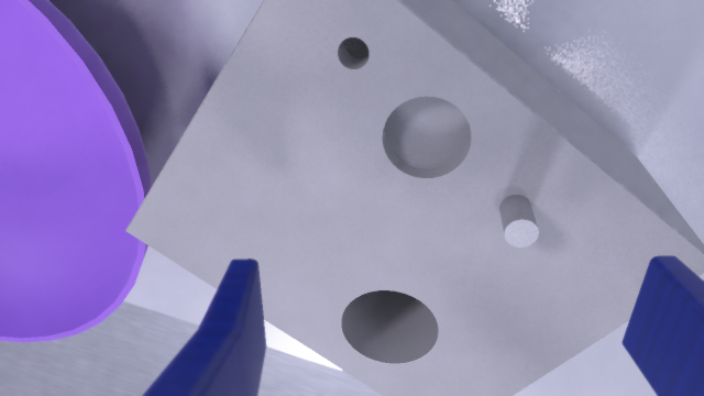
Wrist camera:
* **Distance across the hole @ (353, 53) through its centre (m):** 0.008 metres
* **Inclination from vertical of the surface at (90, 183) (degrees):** 84°
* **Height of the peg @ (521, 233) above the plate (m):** 0.014 metres
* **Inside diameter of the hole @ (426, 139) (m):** 0.025 metres
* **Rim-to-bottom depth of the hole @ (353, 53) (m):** 0.011 metres
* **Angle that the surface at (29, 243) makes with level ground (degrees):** 30°
